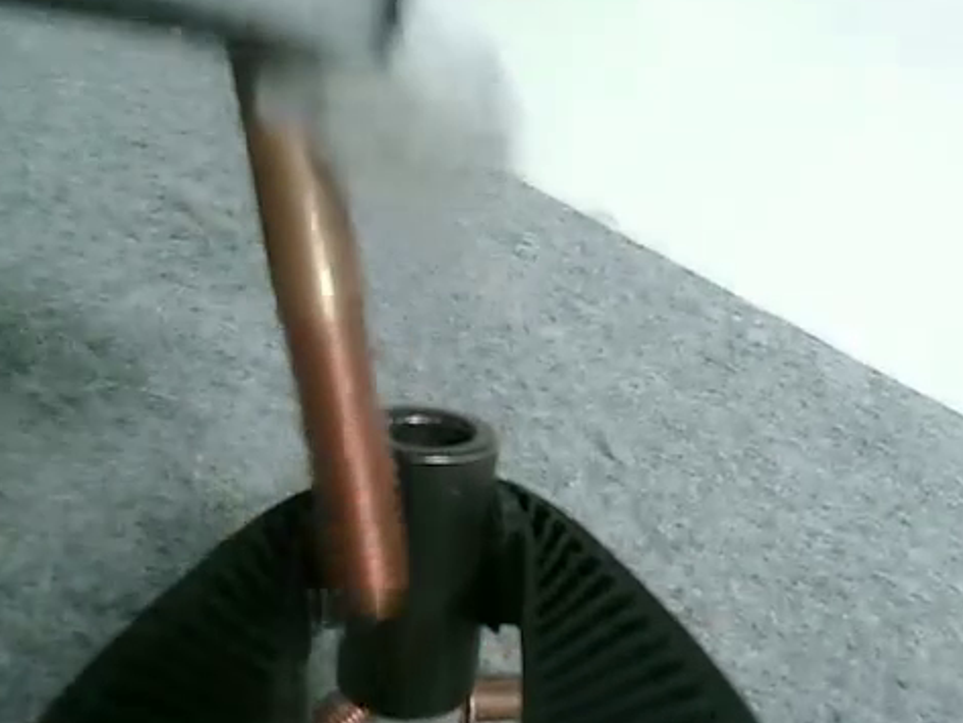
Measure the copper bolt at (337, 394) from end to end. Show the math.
True size: about 6.1 cm
Edge pixels: (287, 117), (379, 618)
Size in pixels = sqrt((379 - 287)^2 + (618 - 117)^2) = 509 px
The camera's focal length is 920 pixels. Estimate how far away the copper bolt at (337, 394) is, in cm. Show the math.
Distance = focal length * true size / size in pixels = 920 * 6.1 / 509 = 11.0 cm
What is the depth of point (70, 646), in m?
0.208
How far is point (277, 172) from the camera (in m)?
0.111
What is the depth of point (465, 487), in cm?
11.5
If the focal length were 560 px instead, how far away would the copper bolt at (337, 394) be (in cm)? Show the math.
Distance = focal length * true size / size in pixels = 560 * 6.1 / 509 = 6.7 cm
